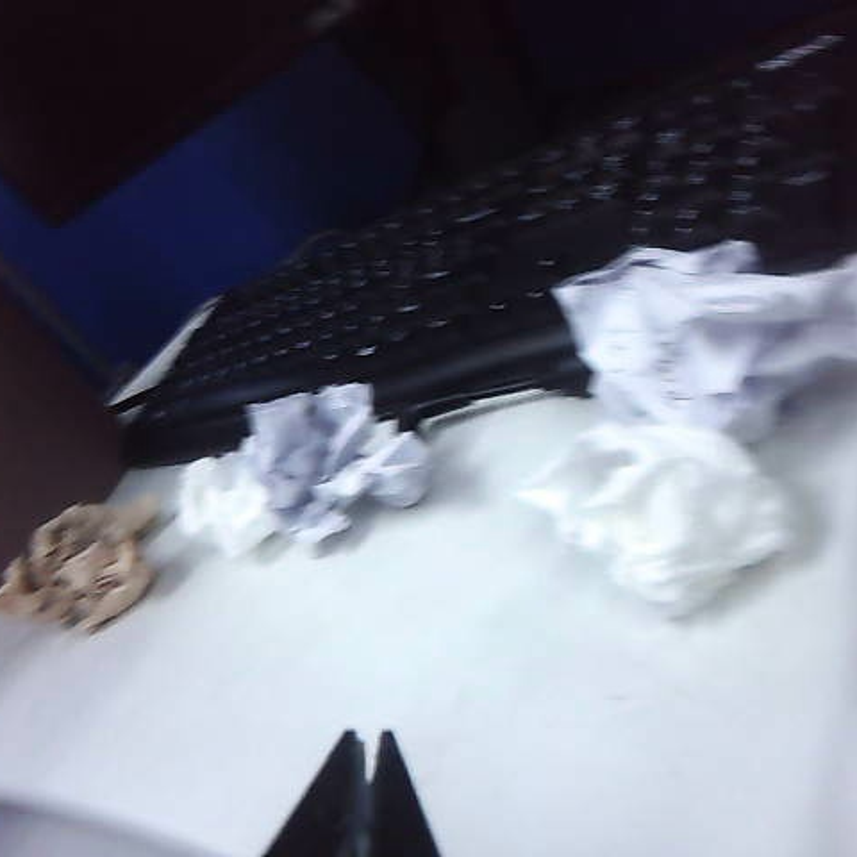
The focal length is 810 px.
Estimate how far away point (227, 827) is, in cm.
22.7
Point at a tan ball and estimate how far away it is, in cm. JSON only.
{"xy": [75, 563], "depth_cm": 36.7}
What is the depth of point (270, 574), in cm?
31.9
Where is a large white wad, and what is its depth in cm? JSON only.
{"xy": [665, 509], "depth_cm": 18.2}
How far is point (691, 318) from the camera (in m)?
0.201
